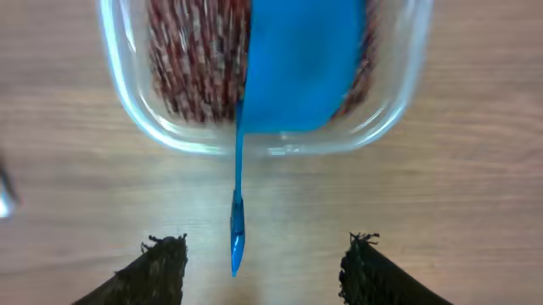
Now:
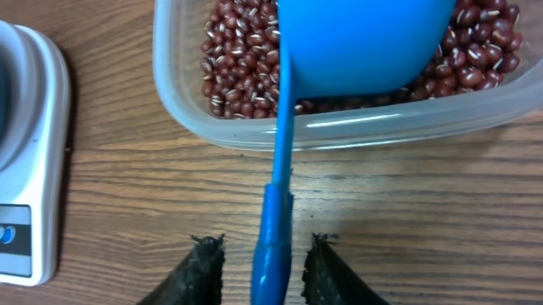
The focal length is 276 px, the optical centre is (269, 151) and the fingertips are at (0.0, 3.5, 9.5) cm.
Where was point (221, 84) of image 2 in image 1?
[171, 88]
